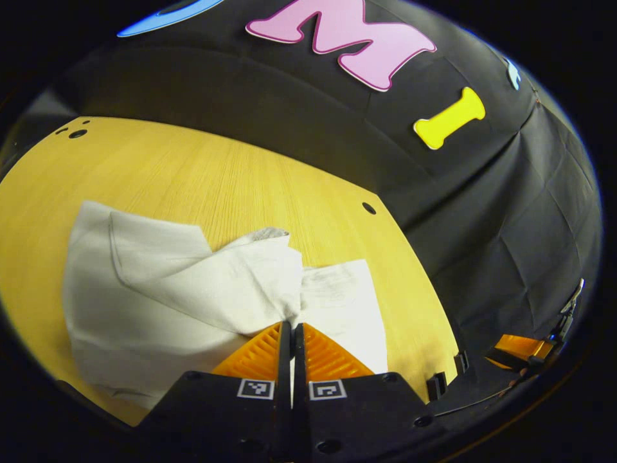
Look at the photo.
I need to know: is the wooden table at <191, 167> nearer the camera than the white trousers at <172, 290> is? no
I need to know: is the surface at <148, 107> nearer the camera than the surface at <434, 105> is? yes
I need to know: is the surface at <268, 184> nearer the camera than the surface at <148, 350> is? no
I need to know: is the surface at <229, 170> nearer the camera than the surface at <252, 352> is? no
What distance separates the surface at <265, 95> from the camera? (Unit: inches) 13.8
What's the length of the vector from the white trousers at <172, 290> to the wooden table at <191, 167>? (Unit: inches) 11.2
